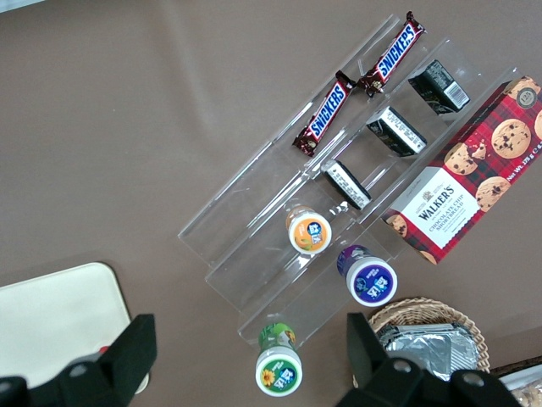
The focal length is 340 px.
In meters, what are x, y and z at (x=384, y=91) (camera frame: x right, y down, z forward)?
(0.174, -0.174, 0.539)

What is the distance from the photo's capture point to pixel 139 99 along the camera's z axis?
0.546 meters

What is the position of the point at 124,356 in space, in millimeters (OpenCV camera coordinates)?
(-51, 52, 113)

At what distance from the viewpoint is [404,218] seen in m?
0.401

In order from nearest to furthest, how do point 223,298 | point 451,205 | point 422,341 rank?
1. point 451,205
2. point 422,341
3. point 223,298

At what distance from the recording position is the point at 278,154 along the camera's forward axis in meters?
0.561

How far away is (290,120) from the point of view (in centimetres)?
55.9

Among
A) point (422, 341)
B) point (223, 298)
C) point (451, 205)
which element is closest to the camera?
point (451, 205)

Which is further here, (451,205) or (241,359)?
(241,359)

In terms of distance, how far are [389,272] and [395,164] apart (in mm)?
261

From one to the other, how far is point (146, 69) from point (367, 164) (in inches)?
15.56

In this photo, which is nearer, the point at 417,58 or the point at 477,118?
the point at 477,118

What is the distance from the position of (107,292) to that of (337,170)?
0.437 m

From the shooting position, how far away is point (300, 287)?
58.0 centimetres

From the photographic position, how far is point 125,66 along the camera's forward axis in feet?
1.769

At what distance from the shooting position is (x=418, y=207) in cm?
39.8

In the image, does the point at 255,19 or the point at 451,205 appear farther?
the point at 255,19

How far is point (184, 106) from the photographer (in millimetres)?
552

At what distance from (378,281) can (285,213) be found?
0.216 meters

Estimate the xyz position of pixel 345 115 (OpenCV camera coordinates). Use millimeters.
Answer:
(115, -143, 563)

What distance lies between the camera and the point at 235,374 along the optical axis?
0.601m

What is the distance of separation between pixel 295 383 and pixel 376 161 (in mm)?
366

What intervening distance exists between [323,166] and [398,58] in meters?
0.203
